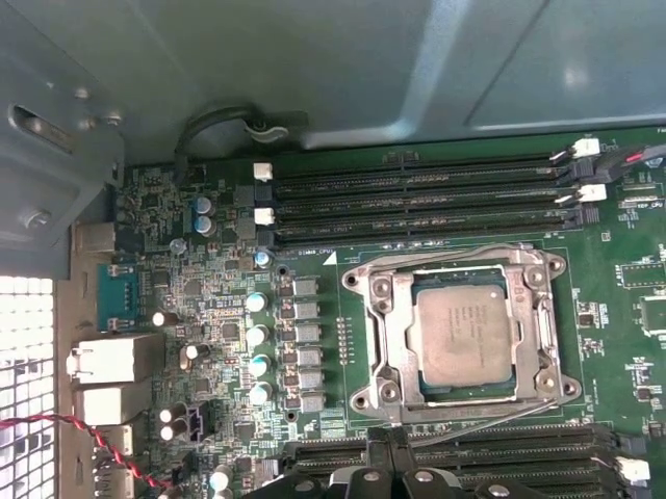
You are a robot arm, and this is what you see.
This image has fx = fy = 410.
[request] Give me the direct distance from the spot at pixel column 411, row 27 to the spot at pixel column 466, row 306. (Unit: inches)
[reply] Close to 5 inches.
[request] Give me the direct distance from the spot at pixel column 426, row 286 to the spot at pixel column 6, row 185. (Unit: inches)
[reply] Close to 6 inches.
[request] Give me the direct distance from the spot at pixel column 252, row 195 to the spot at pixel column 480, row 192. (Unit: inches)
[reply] Close to 4 inches.
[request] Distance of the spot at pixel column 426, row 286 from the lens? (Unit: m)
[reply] I'd estimate 0.19 metres.
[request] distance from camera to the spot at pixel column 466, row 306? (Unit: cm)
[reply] I'd estimate 18 centimetres.
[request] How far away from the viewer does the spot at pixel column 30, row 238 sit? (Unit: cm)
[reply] The depth is 14 centimetres.
